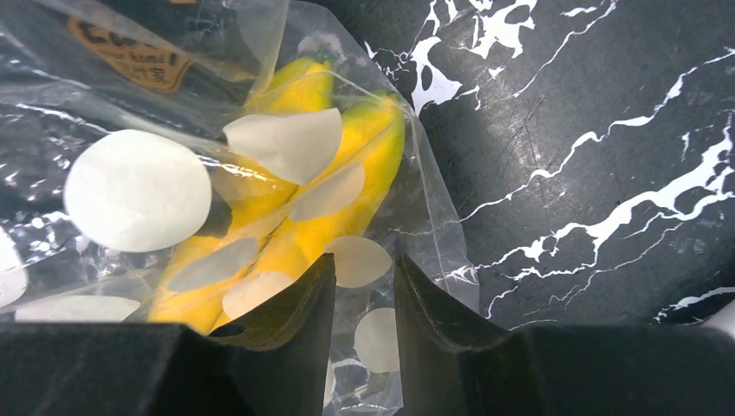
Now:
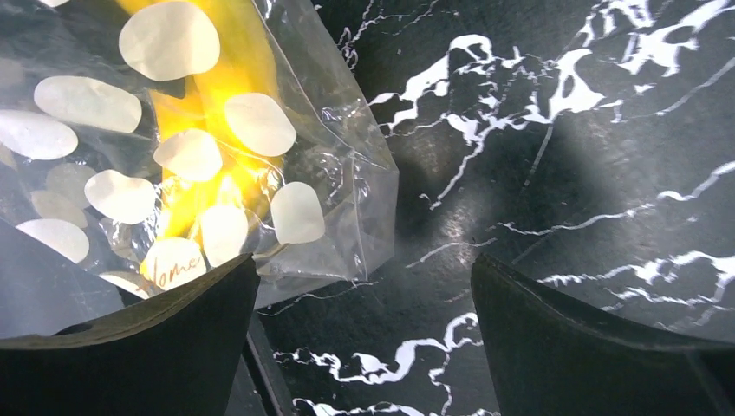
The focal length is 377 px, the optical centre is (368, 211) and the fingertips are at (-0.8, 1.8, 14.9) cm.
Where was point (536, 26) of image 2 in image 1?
[383, 17]
